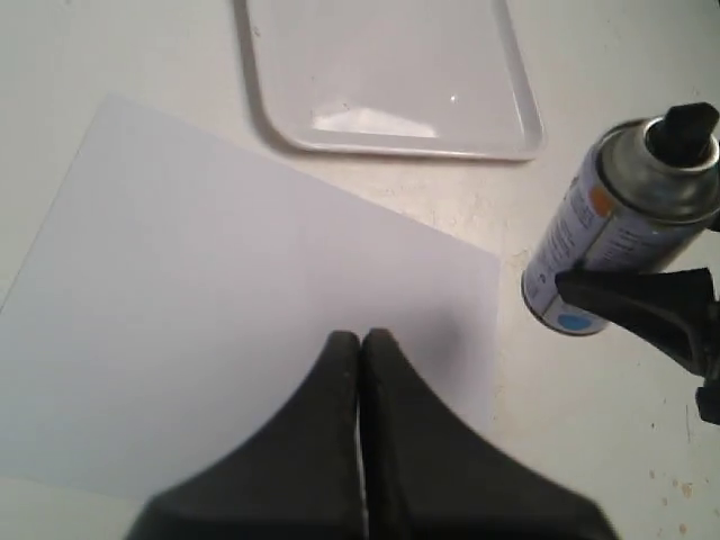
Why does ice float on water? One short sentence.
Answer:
Ice floats because it is less dense than liquid water.
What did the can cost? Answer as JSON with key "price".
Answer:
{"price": "can't tell from the photo"}
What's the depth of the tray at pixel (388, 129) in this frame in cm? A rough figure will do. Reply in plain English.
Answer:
I'd estimate 43 centimetres.
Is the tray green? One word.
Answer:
No
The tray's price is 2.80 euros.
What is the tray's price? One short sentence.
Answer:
The tray's price is 2.80 euros.
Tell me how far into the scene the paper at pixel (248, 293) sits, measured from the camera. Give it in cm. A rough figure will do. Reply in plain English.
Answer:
34 centimetres from the camera.
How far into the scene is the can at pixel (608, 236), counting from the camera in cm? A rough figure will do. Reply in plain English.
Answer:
25 centimetres or so.
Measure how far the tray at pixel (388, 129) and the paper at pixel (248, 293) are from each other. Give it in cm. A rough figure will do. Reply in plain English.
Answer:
Somewhere around 17 centimetres.
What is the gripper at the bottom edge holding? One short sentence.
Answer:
It doesn't appear to be holding anything.
